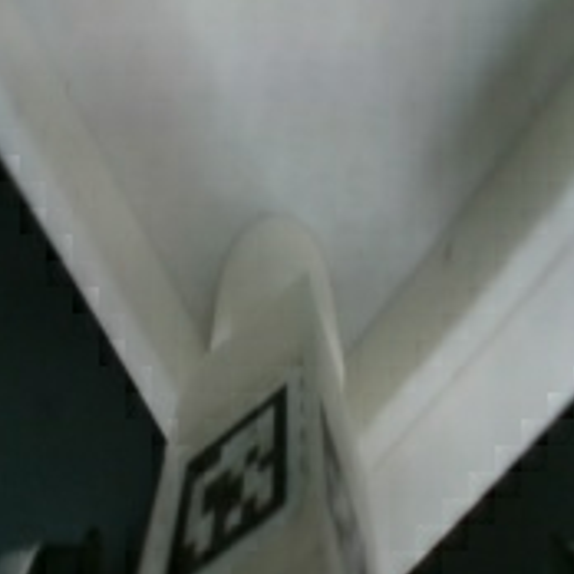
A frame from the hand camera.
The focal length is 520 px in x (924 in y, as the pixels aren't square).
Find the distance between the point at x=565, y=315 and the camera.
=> 12.5 cm
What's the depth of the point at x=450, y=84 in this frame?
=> 13.9 cm
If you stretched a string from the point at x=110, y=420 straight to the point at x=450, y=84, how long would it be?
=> 11.0 cm
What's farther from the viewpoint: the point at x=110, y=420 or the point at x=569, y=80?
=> the point at x=110, y=420
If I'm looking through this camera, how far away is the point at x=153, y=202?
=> 14.1 cm
